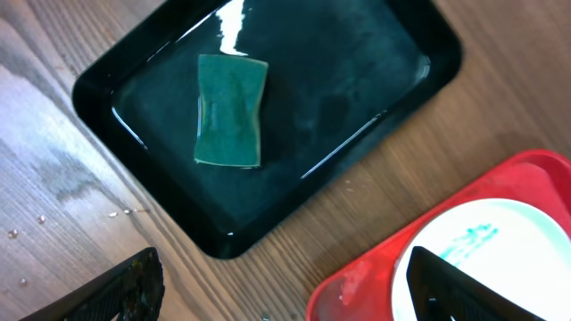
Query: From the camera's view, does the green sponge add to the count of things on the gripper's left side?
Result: yes
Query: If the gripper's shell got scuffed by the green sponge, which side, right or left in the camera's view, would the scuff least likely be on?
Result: right
